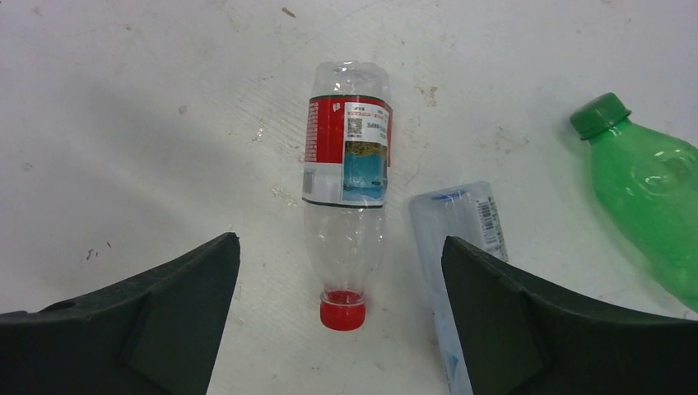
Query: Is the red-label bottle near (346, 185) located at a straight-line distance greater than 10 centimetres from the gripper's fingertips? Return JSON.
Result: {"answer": false}
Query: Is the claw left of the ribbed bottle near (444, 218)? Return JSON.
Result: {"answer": true}
